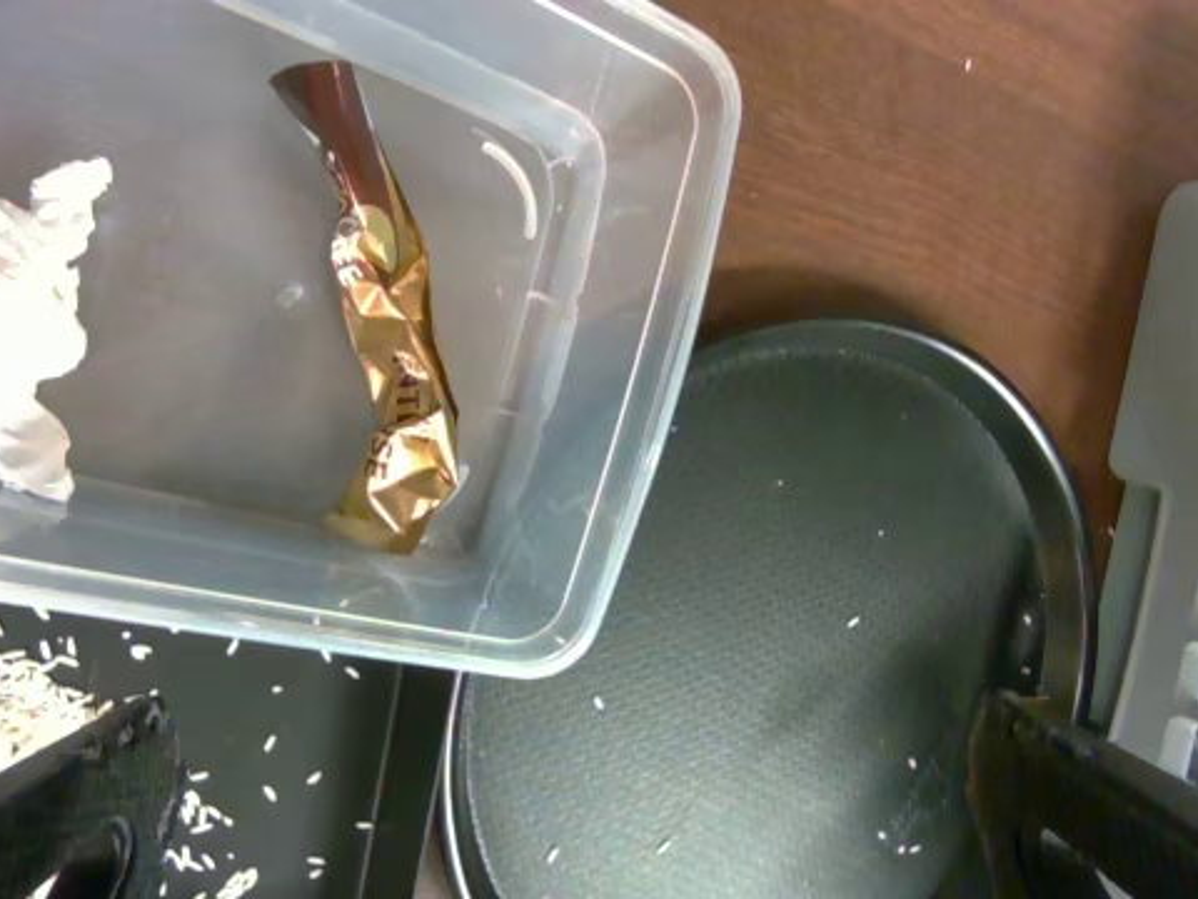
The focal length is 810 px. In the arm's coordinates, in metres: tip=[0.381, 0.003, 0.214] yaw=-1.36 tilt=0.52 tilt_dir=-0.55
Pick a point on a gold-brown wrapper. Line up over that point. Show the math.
Gold-brown wrapper: pixel (405, 485)
Going straight down, the gripper lands at: (365, 502)
Gap right in the picture ≈ 0.014 m
Gap up in the picture ≈ 0.006 m
Picture right, in the arm's axes = (cos(yaw), sin(yaw)) = (cos(-1.36), sin(-1.36)) = (0.209, -0.978)
Picture up, in the arm's axes = (-sin(yaw), cos(yaw)) = (0.978, 0.209)
Move = gap right * picture right + gap up * picture up = 0.014 * (0.209, -0.978) + 0.006 * (0.978, 0.209) = (0.009, -0.012) m
Goal = tip + move = (0.381, 0.003) + (0.009, -0.012) = (0.390, -0.009) m
Distance to move = sqrt(0.009^2 + (-0.012)^2) = 0.015 m
Lined up before moving (within 0.02 m)? 0.015 < 0.02, so yes
